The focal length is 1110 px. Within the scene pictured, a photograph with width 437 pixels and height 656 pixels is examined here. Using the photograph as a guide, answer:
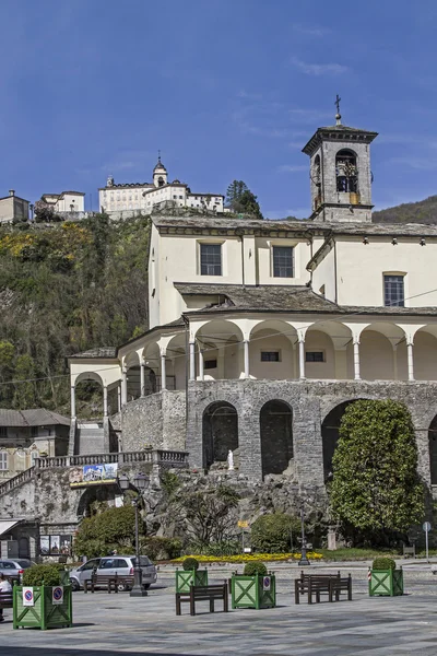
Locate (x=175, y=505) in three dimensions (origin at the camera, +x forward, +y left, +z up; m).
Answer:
(52.09, 2.03, -8.36)

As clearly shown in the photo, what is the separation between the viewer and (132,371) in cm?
6738

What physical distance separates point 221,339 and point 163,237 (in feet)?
27.7

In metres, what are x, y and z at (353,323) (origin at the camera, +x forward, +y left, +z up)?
(58.66, -7.15, 0.26)

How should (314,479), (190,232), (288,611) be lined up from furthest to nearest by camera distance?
(190,232) → (314,479) → (288,611)

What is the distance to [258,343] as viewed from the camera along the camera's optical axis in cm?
5981

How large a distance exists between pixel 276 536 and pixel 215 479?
499 cm

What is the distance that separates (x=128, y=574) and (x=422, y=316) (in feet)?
85.6

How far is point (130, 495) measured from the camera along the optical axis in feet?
176

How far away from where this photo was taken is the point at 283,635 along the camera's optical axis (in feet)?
74.2

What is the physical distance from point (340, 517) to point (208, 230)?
67.5 feet

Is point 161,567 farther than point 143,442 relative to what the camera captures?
No

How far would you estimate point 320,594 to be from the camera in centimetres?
3288

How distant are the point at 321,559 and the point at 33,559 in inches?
599

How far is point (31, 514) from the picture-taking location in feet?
183

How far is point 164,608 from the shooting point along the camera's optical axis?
102 feet

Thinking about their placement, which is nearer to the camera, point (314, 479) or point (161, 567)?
point (161, 567)

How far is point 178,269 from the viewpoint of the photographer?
65.1 metres

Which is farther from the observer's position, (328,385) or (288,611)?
(328,385)

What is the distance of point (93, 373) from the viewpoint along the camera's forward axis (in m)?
67.4

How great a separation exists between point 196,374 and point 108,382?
937cm

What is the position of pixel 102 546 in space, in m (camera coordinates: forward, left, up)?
(50.16, 5.27, -9.88)

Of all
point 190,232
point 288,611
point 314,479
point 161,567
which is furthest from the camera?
point 190,232
